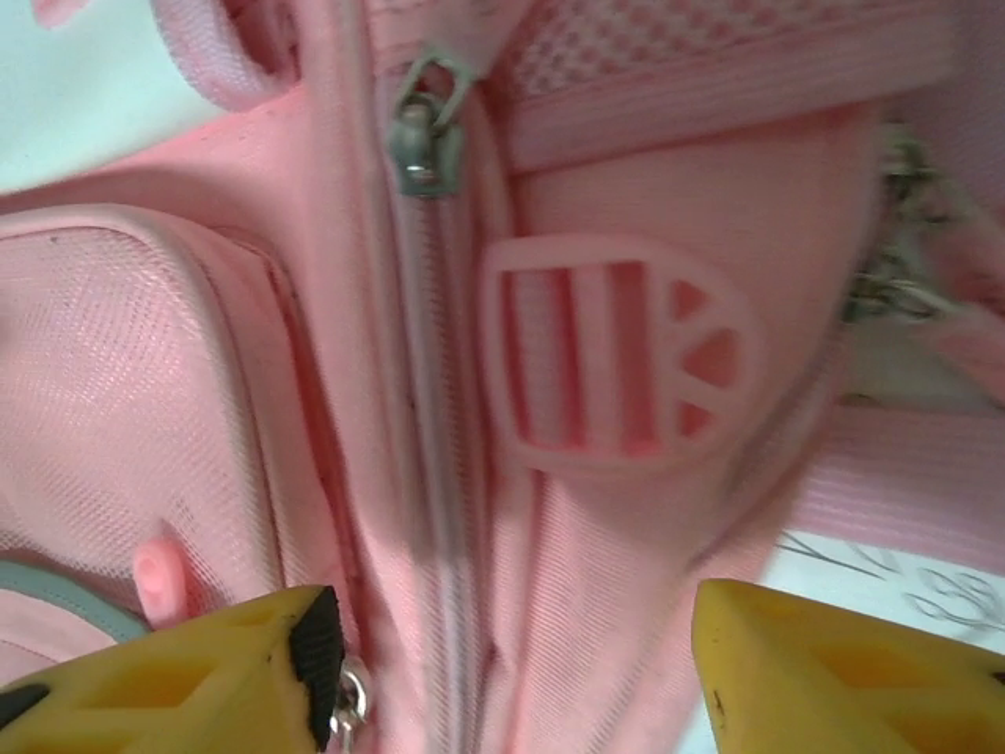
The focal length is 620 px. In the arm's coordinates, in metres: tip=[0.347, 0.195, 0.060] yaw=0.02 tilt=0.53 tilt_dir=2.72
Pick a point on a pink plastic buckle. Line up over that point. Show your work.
Pink plastic buckle: at (622, 346)
Going straight down, the gripper lands at: (540, 580)
Error right in the image: about 0.015 m
Error up in the image: about 0.042 m
Image right, in the arm's axes = (cos(yaw), sin(yaw)) = (cos(0.02), sin(0.02)) = (1.000, 0.020)
Image up, in the arm's axes = (-sin(yaw), cos(yaw)) = (-0.020, 1.000)
Move = error right * image right + error up * image up = 0.015 * (1.000, 0.020) + 0.042 * (-0.020, 1.000) = (0.014, 0.042) m
Target = tip + move = (0.347, 0.195) + (0.014, 0.042) = (0.361, 0.237) m
Length of the move = sqrt(0.014^2 + 0.042^2) = 0.044 m
Already lined up (within 0.02 m)? 0.044 >= 0.02, so no
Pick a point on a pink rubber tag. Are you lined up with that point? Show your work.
Pink rubber tag: at (159, 564)
Going straight down, the gripper lands at: (540, 580)
Error right in the image: about -0.078 m
Error up in the image: about -0.008 m (measured parallel to the ground, though from here the point appears above the landing spot)
Image right, in the arm's axes = (cos(yaw), sin(yaw)) = (cos(0.02), sin(0.02)) = (1.000, 0.020)
Image up, in the arm's axes = (-sin(yaw), cos(yaw)) = (-0.020, 1.000)
Move = error right * image right + error up * image up = -0.078 * (1.000, 0.020) + (-0.008) * (-0.020, 1.000) = (-0.078, -0.010) m
Target = tip + move = (0.347, 0.195) + (-0.078, -0.010) = (0.269, 0.185) m
Length of the move = sqrt((-0.078)^2 + (-0.010)^2) = 0.079 m
Lined up (within 0.02 m)? 0.079 >= 0.02, so no
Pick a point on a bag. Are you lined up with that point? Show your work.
Bag: at (479, 357)
Going straight down, the gripper lands at: (540, 580)
Error right in the image: about -0.006 m
Error up in the image: about 0.038 m
Image right, in the arm's axes = (cos(yaw), sin(yaw)) = (cos(0.02), sin(0.02)) = (1.000, 0.020)
Image up, in the arm's axes = (-sin(yaw), cos(yaw)) = (-0.020, 1.000)
Move = error right * image right + error up * image up = -0.006 * (1.000, 0.020) + 0.038 * (-0.020, 1.000) = (-0.007, 0.038) m
Target = tip + move = (0.347, 0.195) + (-0.007, 0.038) = (0.340, 0.233) m
Length of the move = sqrt((-0.007)^2 + 0.038^2) = 0.039 m
Lined up (within 0.02 m)? 0.039 >= 0.02, so no
